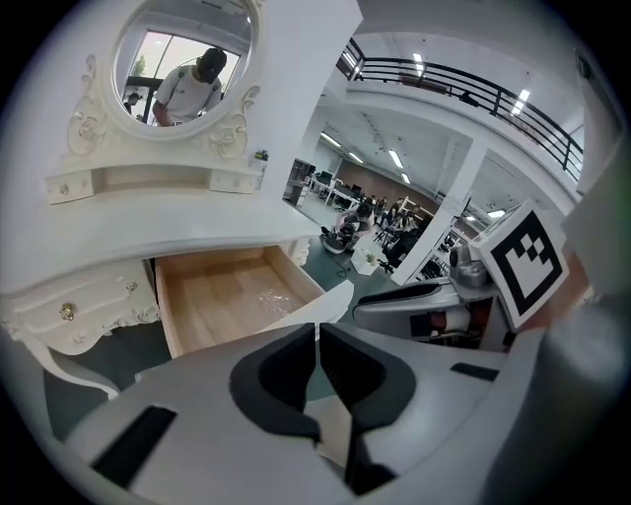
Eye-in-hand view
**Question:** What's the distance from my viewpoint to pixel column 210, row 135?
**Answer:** 37.7 cm

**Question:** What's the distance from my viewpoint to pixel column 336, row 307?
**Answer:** 28.6 cm

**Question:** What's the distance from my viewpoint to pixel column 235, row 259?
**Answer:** 40.3 cm

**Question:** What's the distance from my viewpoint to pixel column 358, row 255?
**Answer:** 202.2 cm

